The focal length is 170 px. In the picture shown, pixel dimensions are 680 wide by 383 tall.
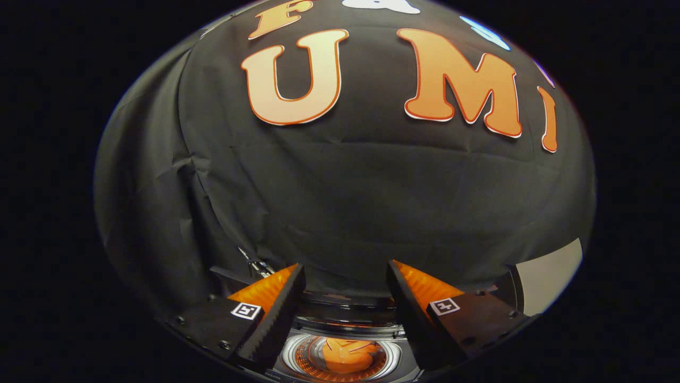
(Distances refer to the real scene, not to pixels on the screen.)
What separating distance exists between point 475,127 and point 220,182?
0.825 m

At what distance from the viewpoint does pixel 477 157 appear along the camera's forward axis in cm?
35.1

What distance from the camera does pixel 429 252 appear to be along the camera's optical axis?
1.871ft

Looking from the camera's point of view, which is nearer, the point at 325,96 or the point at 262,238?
the point at 325,96

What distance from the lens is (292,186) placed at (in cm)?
53.8

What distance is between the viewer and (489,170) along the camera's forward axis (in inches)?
14.14

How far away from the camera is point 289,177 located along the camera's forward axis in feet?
1.711

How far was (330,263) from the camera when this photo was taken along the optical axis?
72.1 cm

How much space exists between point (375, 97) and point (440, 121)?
0.536ft

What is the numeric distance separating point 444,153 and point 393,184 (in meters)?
0.167

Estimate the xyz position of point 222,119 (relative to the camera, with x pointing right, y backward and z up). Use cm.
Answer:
(-42.0, -42.4, 30.8)

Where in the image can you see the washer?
(346,324)

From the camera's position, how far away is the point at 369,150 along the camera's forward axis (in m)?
0.414

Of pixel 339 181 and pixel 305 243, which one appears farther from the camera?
pixel 305 243

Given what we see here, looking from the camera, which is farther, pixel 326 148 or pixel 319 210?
pixel 319 210

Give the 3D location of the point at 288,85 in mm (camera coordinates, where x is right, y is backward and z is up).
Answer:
(-146, -341, 333)

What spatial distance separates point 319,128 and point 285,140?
11.5 cm

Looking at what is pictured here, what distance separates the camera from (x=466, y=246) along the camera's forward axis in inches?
20.58
